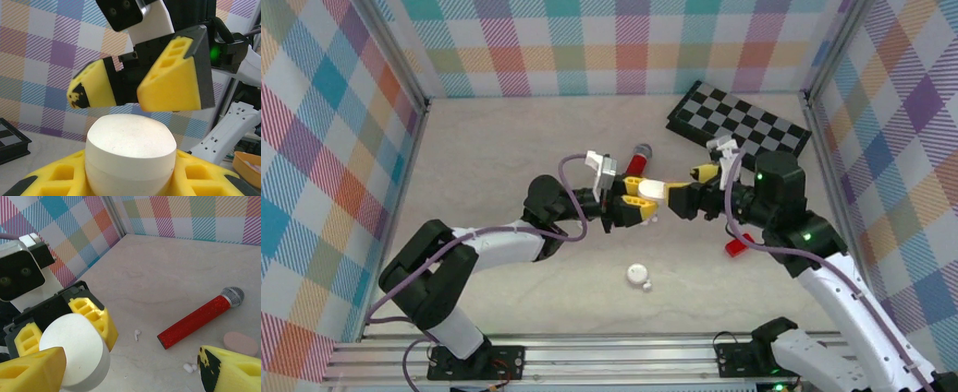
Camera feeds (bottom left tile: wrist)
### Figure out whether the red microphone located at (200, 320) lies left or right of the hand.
Right

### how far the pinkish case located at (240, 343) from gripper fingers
About 32.5 cm

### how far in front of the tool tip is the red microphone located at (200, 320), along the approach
About 24.1 cm

